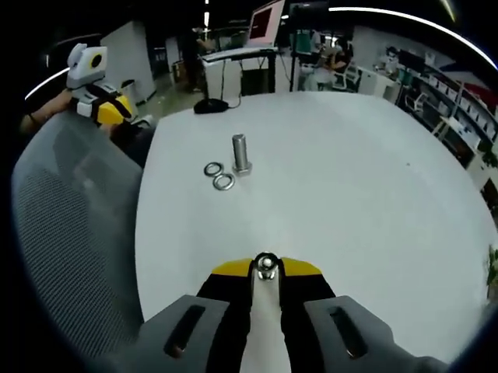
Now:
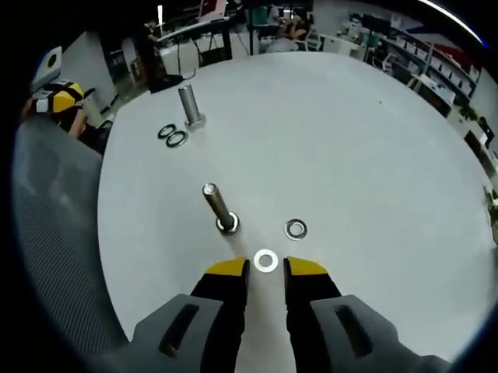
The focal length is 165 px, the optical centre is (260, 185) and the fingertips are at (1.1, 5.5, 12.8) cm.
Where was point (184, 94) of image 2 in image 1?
[237, 144]
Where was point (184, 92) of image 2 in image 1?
[238, 143]
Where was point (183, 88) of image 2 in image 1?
[237, 139]
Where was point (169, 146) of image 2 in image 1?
[215, 187]
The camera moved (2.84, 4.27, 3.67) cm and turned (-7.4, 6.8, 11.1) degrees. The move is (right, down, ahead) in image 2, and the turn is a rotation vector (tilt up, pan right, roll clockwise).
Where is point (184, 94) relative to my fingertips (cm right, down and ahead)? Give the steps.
Match in image 1: (237, 144)
Lens distortion: too large to triangulate
Depth by eye ≈ 17.4 cm
Right of the camera ≈ -10.0 cm
Down from the camera ≈ -11.9 cm
Offset = (right, down, depth) - fingertips = (-10.0, -11.9, 17.4) - (1.1, 5.5, 12.8) = (-11.1, -17.4, 4.6) cm
Would closing now pinch that exact spot? no
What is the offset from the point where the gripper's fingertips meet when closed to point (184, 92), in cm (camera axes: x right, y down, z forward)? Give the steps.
Match in image 1: (238, 143)
Lens distortion: too large to triangulate
Depth by eye ≈ 17.2 cm
Right of the camera ≈ -9.8 cm
Down from the camera ≈ -12.1 cm
Offset = (right, down, depth) - fingertips = (-9.8, -12.1, 17.2) - (1.1, 5.5, 12.8) = (-10.9, -17.6, 4.4) cm
Would closing now pinch that exact spot? no
